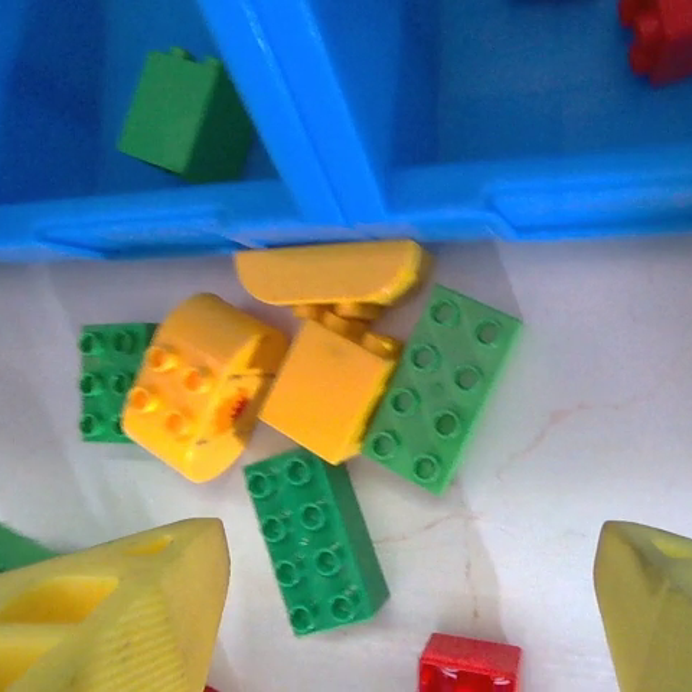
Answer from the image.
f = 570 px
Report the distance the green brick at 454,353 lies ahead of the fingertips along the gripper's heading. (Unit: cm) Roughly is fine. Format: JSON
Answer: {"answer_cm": 9}
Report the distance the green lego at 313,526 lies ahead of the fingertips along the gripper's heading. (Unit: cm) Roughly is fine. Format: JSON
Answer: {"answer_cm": 7}
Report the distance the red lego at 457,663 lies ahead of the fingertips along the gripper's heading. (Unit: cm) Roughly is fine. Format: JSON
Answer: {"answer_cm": 5}
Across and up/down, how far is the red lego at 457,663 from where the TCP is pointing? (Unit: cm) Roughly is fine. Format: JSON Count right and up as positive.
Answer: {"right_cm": 1, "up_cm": -10}
